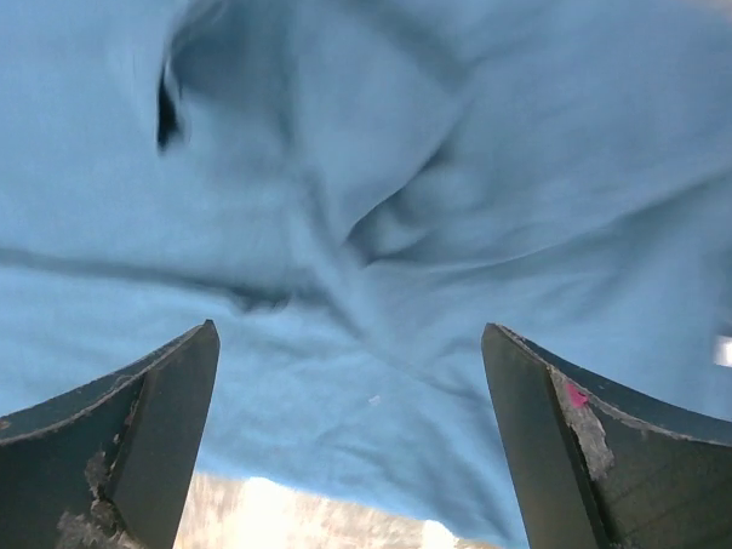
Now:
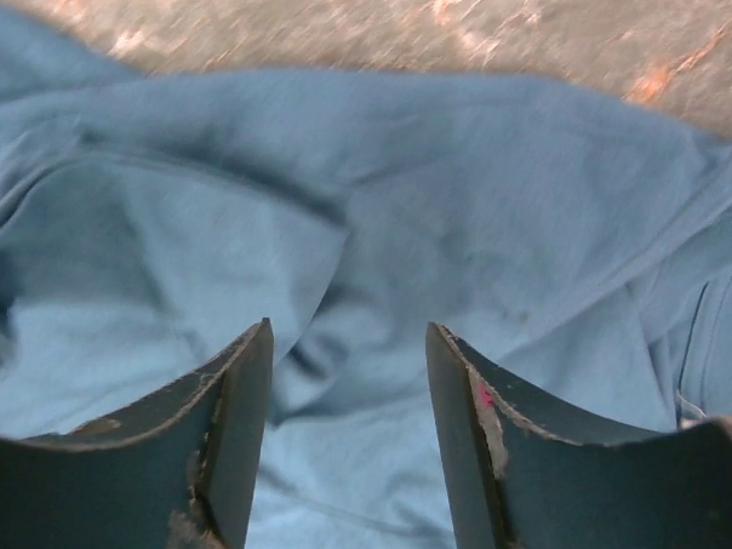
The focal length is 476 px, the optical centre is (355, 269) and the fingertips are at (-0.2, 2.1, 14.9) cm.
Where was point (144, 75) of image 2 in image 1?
out of view
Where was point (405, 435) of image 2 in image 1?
[476, 299]
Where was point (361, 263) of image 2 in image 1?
[475, 127]
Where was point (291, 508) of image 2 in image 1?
[356, 351]
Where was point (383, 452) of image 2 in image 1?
[451, 315]
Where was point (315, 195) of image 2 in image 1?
[452, 55]
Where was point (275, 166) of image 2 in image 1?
[424, 19]
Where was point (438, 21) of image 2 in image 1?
out of view
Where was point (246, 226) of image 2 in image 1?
[380, 77]
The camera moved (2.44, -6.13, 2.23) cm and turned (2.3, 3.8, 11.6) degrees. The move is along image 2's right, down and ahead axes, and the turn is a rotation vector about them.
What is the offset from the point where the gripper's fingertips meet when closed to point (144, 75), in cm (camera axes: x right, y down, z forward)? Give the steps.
Same point in image 1: out of view, so can't triangulate
Depth ≈ 18.4 cm
Right of the camera = (x - centre x) × depth / focal length = (144 - 355) × 18.4 / 476 = -8.2 cm
Down from the camera = (y - centre y) × depth / focal length = (75 - 269) × 18.4 / 476 = -7.5 cm
From the fingertips = (right, down, depth) - fingertips = (-8.2, -7.5, 18.4) - (-0.2, 2.1, 14.9) = (-8.0, -9.6, 3.5) cm
Between the fingers? no
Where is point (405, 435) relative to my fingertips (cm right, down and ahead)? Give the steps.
Same point in image 1: (476, 299)
Lens distortion: small
With the camera's turn undone = (476, 299) rotated by (-2.3, -3.8, -11.6) degrees = (449, 296)
Parallax in y = 296 - 435 = -139 px
Pixels from centre = 296 - 269 = 27 px
Depth = (focal length × move down - pixels from centre × move ahead) / parallax = (476 × (-6.13) - 27 × 2.23) / (-139) = (-2917.88 - 60.21) / (-139) = -2978.09 / (-139) = 21.4 cm
Right of the camera = (x - centre x) × depth / focal length = (405 - 355) × 21.4 / 476 = 2.2 cm
Down from the camera = (y - centre y) × depth / focal length = (435 - 269) × 21.4 / 476 = 7.5 cm
From the fingertips = (right, down, depth) - fingertips = (2.2, 7.5, 21.4) - (-0.2, 2.1, 14.9) = (2.4, 5.4, 6.5) cm
Between the fingers? no
